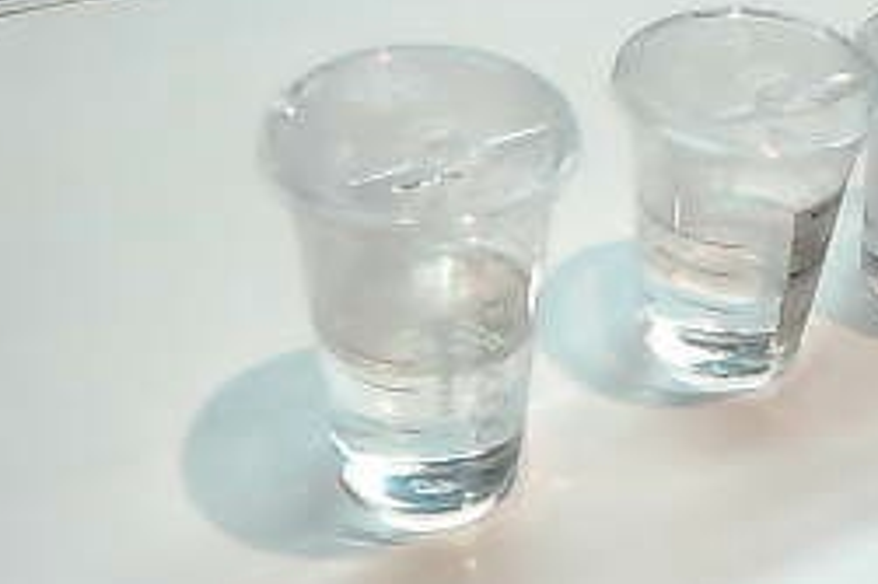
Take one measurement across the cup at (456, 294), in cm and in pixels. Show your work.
Real span ≈ 15.9 cm
Edges: (396, 46), (504, 492)
Span in pixels = √((504 − 396)² + (492 − 46)²) = 459 px
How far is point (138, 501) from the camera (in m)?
0.553
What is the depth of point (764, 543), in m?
0.548
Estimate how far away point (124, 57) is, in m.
0.772
